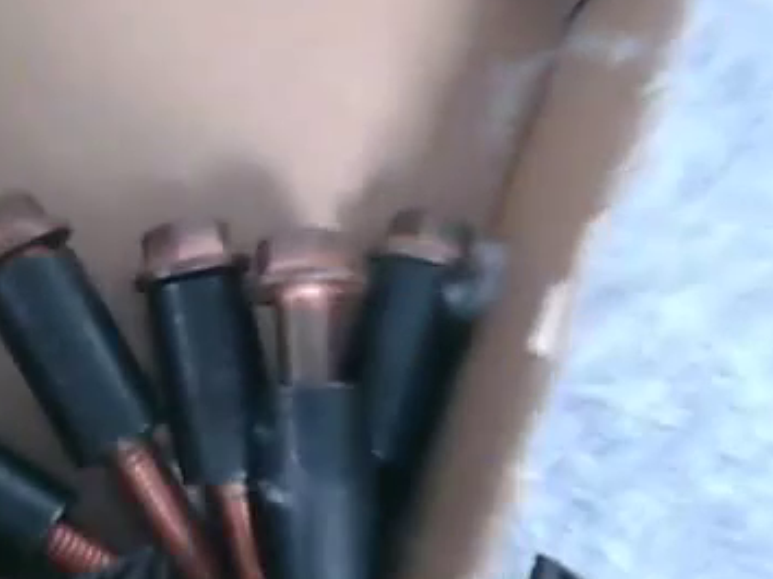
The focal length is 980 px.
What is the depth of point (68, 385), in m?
0.163
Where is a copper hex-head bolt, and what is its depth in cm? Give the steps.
Position in the image: (51, 315)
Endpoints: (53, 421), (144, 373)
Apparent span = sqrt((144 - 53)^2 + (421 - 373)^2) = 103 px
Actual span: about 1.7 cm
Depth = focal length * actual span / apparent span = 980 * 1.7 / 103 = 16.2 cm
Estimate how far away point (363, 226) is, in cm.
18.5
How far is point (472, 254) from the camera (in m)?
0.170
